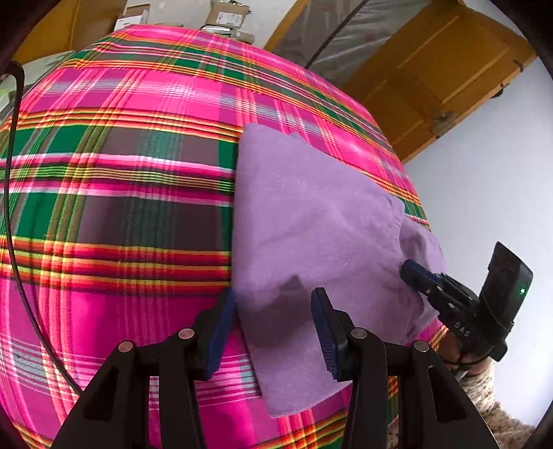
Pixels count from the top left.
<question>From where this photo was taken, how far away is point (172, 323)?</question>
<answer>11.0 cm</answer>
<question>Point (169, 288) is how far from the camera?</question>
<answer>11.7 cm</answer>
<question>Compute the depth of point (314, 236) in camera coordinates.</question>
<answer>16.2 cm</answer>
